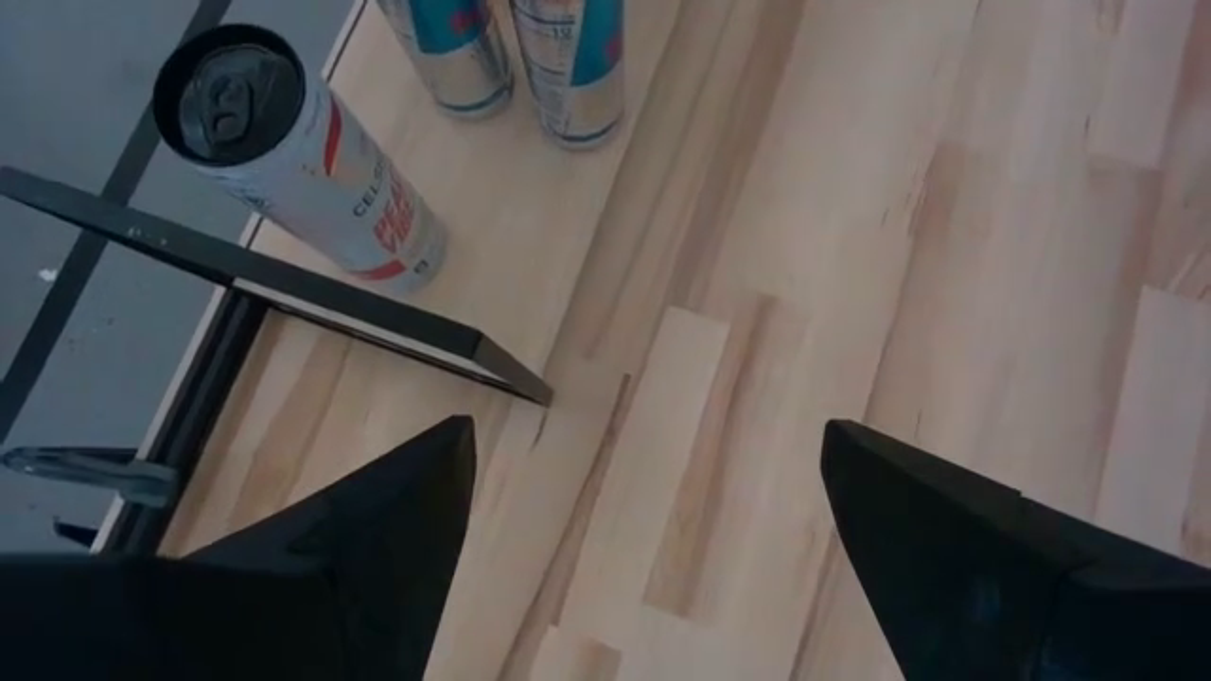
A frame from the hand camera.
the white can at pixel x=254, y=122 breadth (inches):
2.0
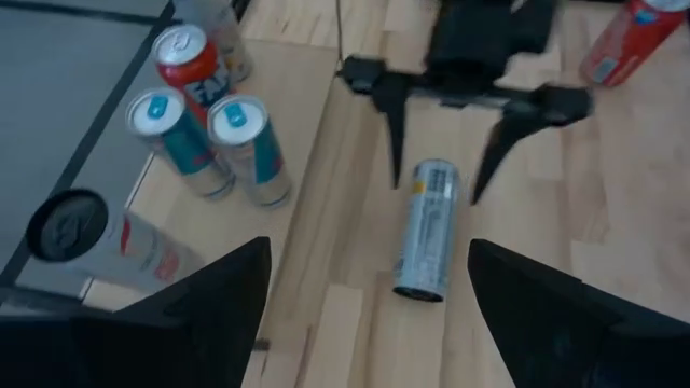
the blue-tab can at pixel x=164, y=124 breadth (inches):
1.7
